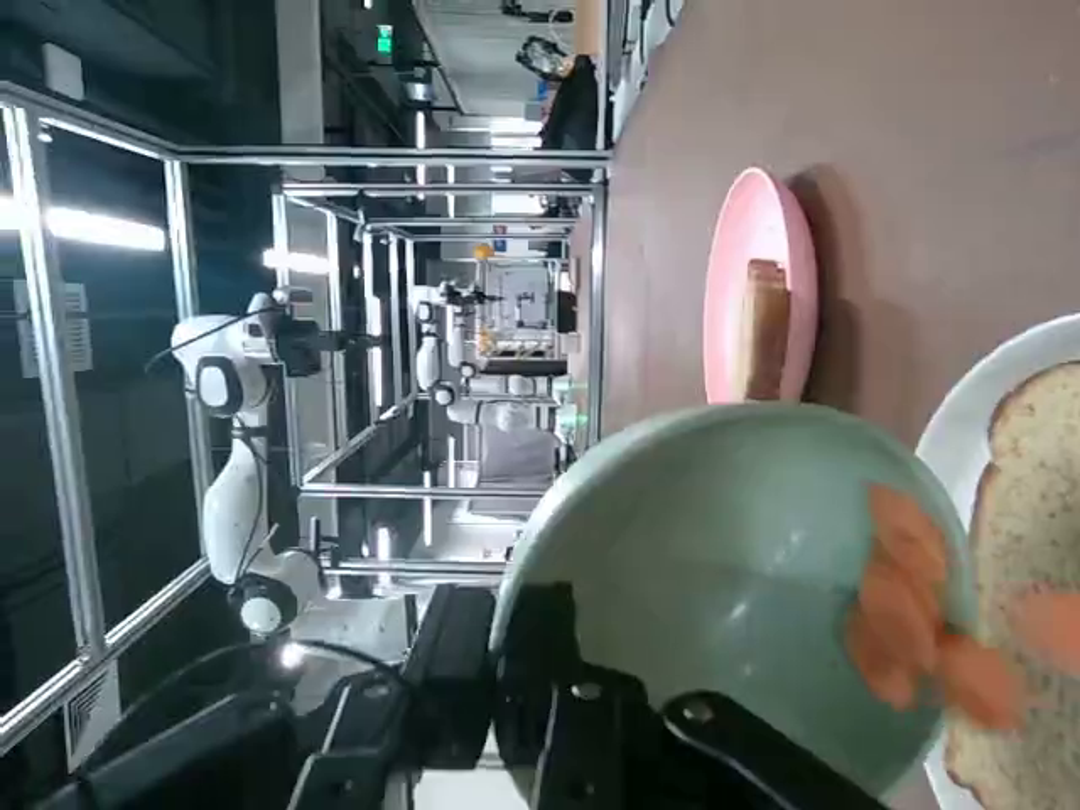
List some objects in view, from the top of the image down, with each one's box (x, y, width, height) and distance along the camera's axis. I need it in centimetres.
pink plate: [704, 167, 113, 236], 45.9 cm
white plate: [916, 314, 164, 496], 22.9 cm
bread slice: [945, 363, 135, 447], 18.6 cm
orange carrot slice: [869, 484, 79, 102], 15.4 cm
orange carrot slice: [867, 545, 76, 83], 15.1 cm
orange carrot slice: [859, 559, 78, 113], 15.8 cm
orange carrot slice: [845, 611, 73, 99], 15.6 cm

